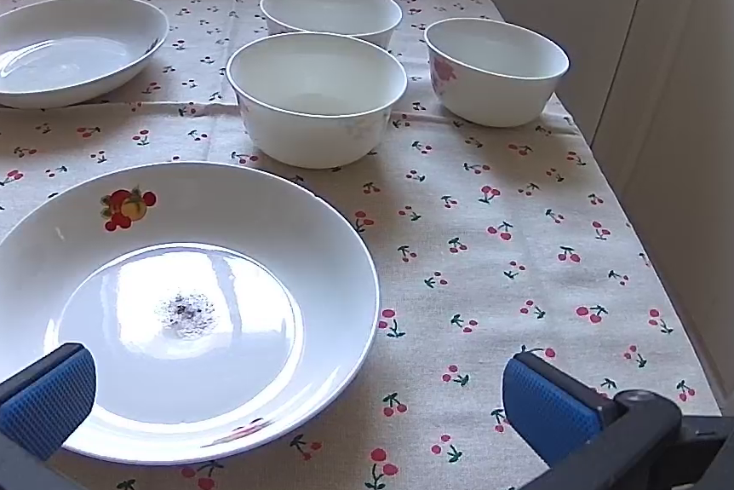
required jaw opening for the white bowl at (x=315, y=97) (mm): 98
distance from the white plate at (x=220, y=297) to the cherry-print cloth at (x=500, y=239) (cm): 16.0
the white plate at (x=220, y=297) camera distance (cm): 29.5
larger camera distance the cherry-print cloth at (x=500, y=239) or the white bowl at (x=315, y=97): white bowl
